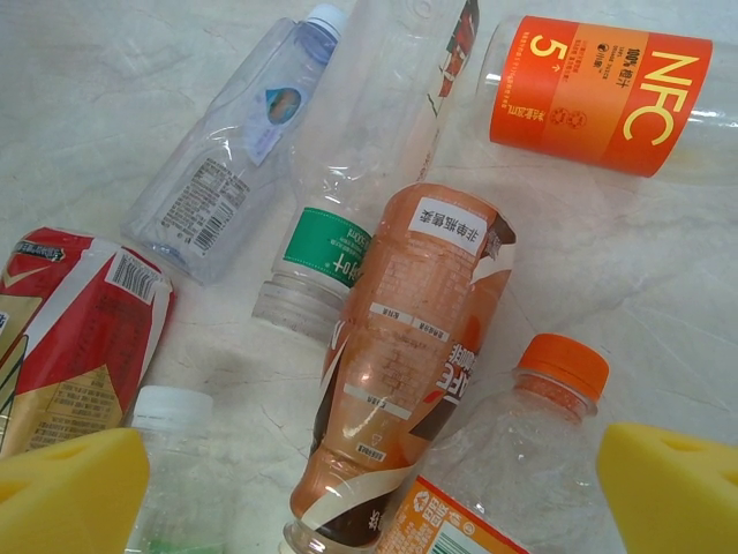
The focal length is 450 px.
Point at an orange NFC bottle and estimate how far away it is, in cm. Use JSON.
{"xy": [600, 92], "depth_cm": 18.5}
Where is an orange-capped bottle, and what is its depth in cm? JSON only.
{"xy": [519, 450], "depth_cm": 14.5}
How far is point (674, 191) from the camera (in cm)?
21.6
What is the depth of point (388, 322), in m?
0.162
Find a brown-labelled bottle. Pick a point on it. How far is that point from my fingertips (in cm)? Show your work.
Where the fingertips would meet: at (370, 449), depth: about 9.3 cm
Brown-labelled bottle: at (404, 358), depth: about 16.0 cm
Ahead = object depth - fingertip depth = 16.0 - 9.3 = 6.7 cm
Right of the fingertips: about 1.3 cm
Down from the fingertips: about -0.7 cm
Distance = sqrt(ahead^2 + right^2 + down^2) = sqrt(6.7^2 + 1.3^2 + (-0.7)^2) = 6.9 cm
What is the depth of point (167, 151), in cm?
31.7
